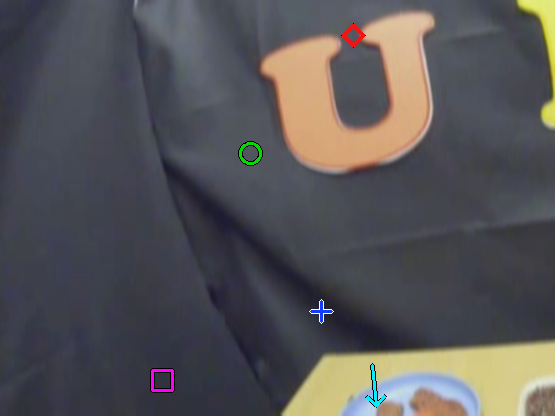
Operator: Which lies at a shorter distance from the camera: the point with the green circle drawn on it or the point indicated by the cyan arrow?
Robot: The point indicated by the cyan arrow.
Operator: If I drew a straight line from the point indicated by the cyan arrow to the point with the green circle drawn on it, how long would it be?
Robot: 22 inches.
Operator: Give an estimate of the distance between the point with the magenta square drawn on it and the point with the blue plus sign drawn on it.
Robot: 15 inches.
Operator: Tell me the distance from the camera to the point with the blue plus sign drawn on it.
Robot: 35 inches.
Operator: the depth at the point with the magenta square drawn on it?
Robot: 33 inches.
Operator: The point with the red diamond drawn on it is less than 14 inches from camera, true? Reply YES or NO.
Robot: NO.
